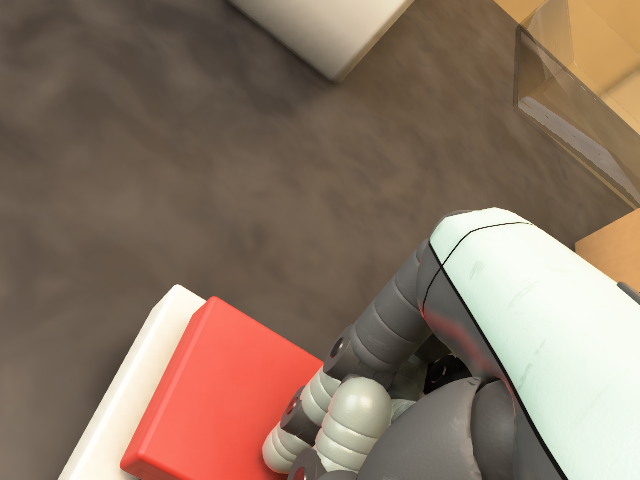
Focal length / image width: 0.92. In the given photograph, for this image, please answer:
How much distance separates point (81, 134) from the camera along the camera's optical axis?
276mm

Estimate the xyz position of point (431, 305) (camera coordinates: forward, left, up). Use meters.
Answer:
(0.125, -0.023, -0.014)

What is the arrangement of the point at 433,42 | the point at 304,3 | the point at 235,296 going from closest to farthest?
the point at 235,296 → the point at 304,3 → the point at 433,42

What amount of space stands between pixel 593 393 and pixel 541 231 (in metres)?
0.05

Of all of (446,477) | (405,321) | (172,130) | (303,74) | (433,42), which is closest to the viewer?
(446,477)

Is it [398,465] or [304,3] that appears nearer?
[398,465]

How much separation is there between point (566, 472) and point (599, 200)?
575 millimetres

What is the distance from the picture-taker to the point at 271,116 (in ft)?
1.18

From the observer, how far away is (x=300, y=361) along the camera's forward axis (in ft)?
0.70

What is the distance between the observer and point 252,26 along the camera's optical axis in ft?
1.29

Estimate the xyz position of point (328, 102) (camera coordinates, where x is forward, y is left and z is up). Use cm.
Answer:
(40.3, -0.6, 9.4)

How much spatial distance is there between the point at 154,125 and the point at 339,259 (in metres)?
0.12

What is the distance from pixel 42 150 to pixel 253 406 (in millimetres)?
153

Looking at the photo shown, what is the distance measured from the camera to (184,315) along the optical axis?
0.22 metres

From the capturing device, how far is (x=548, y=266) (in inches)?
4.28

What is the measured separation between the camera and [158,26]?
0.34 metres

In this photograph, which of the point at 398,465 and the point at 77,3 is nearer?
the point at 398,465

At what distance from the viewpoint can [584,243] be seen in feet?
1.64

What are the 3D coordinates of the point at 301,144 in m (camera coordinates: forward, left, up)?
(0.365, 0.011, 0.059)

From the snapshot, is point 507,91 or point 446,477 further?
point 507,91

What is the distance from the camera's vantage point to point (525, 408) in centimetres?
8.7

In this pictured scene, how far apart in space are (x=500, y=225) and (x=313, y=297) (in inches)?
7.50

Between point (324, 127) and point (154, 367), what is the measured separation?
0.743ft
